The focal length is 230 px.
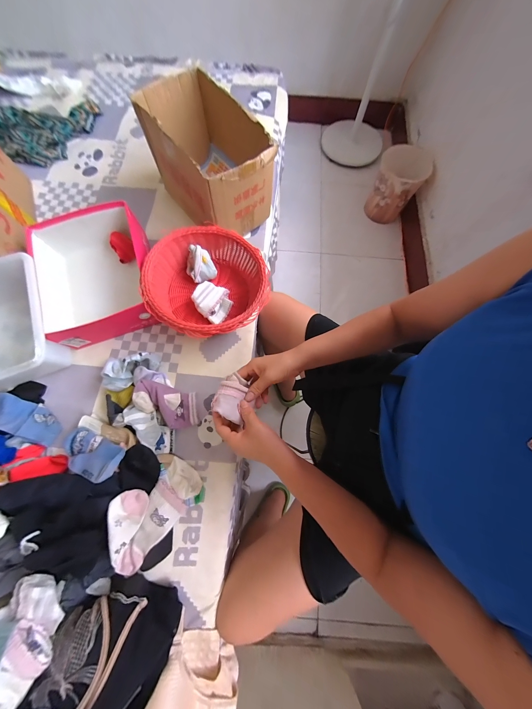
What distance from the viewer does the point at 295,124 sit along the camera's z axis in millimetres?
1321

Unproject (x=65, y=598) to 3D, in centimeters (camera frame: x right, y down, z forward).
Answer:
(-33.7, 41.0, 38.8)

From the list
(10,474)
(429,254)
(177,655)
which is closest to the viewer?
(177,655)

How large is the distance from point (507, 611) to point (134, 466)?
52.5 centimetres

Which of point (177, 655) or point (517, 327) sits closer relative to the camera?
point (517, 327)

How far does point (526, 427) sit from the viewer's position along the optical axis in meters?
0.176

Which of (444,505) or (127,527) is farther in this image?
(127,527)

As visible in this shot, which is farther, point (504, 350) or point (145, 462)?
point (145, 462)

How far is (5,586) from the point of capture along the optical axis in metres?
0.374

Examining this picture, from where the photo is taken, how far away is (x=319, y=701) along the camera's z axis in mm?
553

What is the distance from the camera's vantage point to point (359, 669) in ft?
2.273

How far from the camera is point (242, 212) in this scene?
1.938 ft

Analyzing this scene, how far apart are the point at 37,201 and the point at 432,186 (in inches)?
60.40

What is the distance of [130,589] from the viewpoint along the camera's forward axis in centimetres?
40.7

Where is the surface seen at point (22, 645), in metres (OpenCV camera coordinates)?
(-0.339, 0.405, 0.322)

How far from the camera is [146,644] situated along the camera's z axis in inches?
14.95

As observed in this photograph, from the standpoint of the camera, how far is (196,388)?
550 mm

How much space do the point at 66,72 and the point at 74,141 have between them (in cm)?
37.7

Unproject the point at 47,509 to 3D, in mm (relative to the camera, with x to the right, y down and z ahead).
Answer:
(-384, 273, 407)

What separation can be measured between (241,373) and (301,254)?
37.34 inches

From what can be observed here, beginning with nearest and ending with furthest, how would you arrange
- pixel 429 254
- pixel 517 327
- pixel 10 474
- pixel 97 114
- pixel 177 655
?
1. pixel 517 327
2. pixel 177 655
3. pixel 10 474
4. pixel 97 114
5. pixel 429 254

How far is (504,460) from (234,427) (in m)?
0.333

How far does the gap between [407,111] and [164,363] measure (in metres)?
2.141
